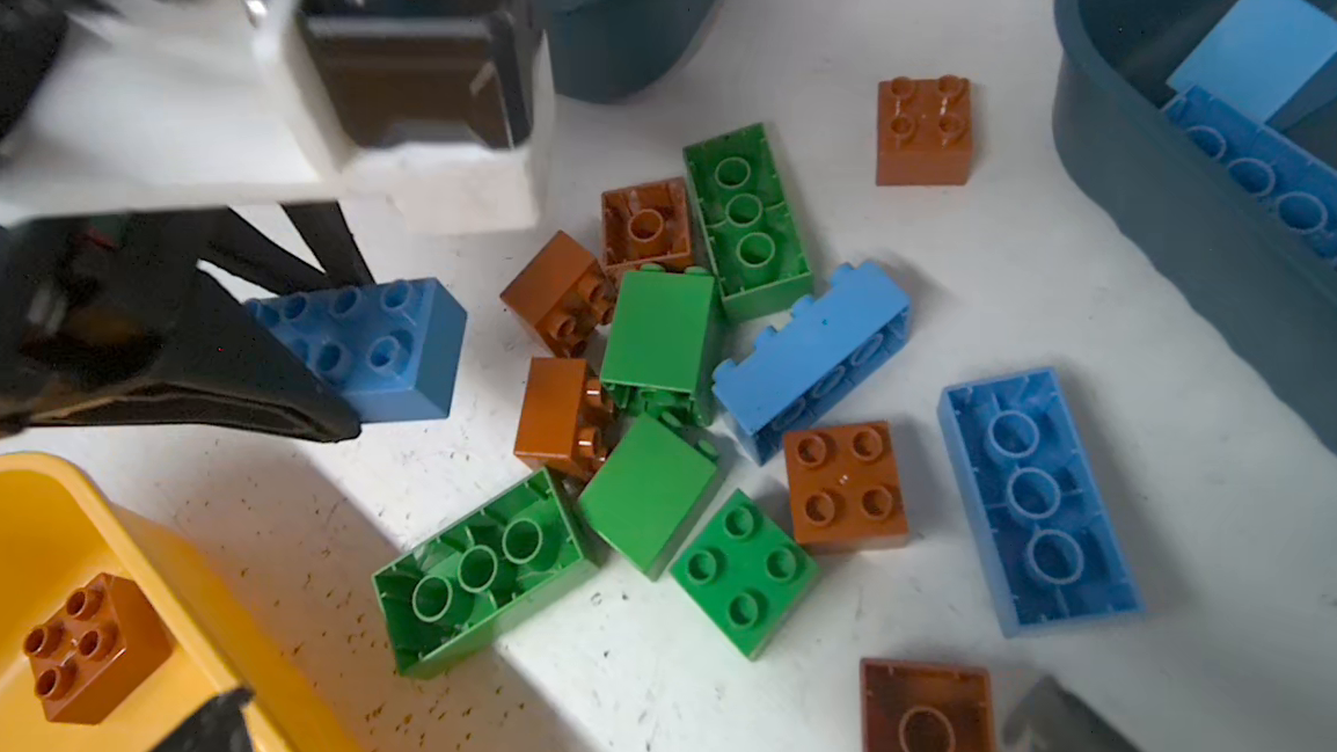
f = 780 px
> To reach the green brick at <472, 584>, which way would the blue lego at <1058, 575> need to slide across the image, right or left?
Left.
> Direction in the image for moving the brown lego at <927, 706> to the blue lego at <1058, 575>? Answer up or down.
Up.
> The green brick at <472, 584> is the destination. Which way should the brown lego at <927, 706> be pushed: left or right?
Left.
> Is the green brick at <472, 584> less broad than 8.7 cm?
Yes.
> Say whether the brown lego at <927, 706> appears up or down from the green brick at <472, 584> in the image.
Down.
